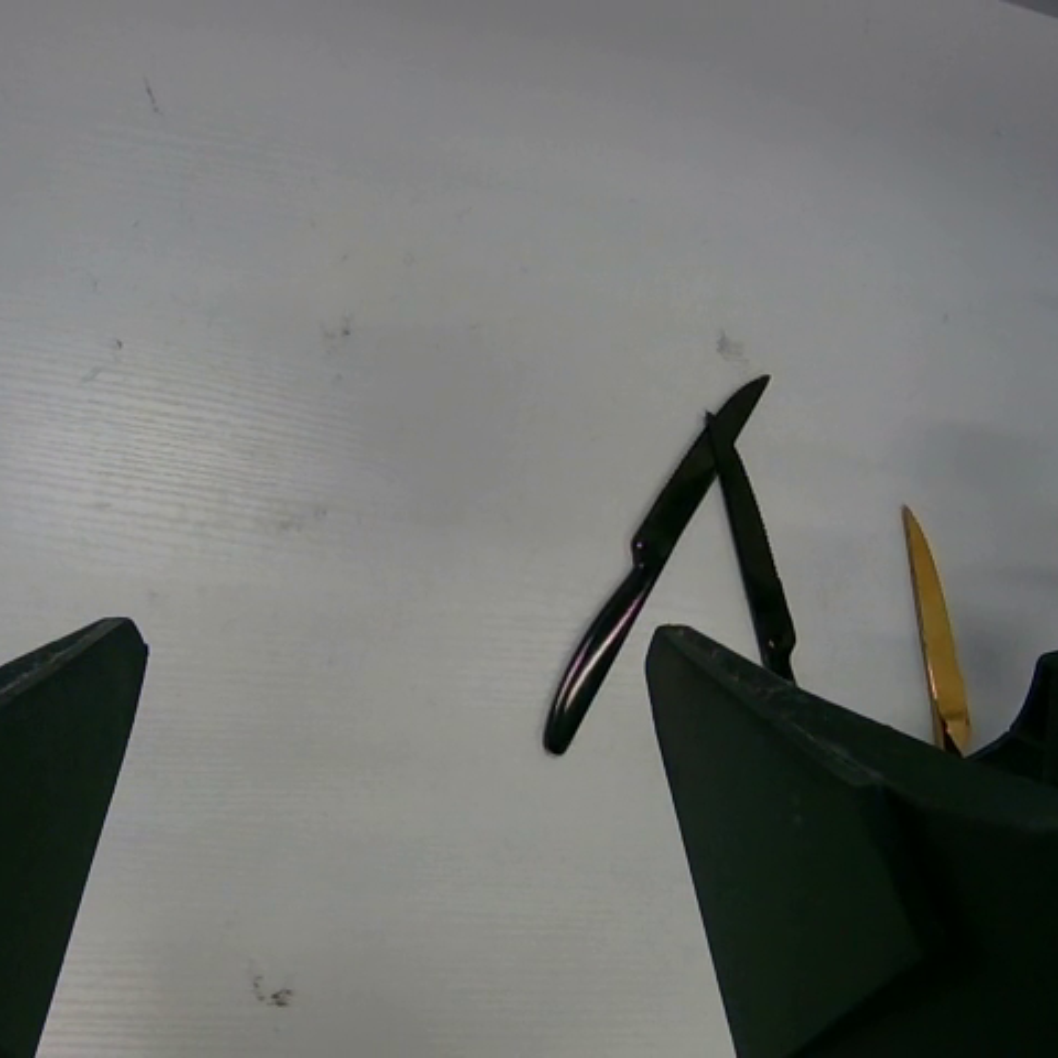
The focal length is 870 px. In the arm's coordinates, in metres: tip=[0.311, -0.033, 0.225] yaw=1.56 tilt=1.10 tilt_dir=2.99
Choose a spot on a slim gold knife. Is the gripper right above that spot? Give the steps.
Slim gold knife: pixel (935, 633)
Going straight down, the gripper lands at: (274, 685)
Offset right in the picture ≈ 0.323 m
Offset up in the picture ≈ 0.029 m
Picture right, in the arm's axes = (cos(yaw), sin(yaw)) = (cos(1.56), sin(1.56)) = (0.011, 1.000)
Picture up, in the arm's axes = (-sin(yaw), cos(yaw)) = (-1.000, 0.011)
Move = offset right · picture right + offset up · picture up = 0.323 · (0.011, 1.000) + 0.029 · (-1.000, 0.011) = (-0.025, 0.323) m
Goal = tip + move = (0.311, -0.033) + (-0.025, 0.323) = (0.286, 0.290) m
Length of the move = √((-0.025)² + 0.323²) = 0.324 m
Lined up (within 0.02 m)? 0.324 ≥ 0.02, so no
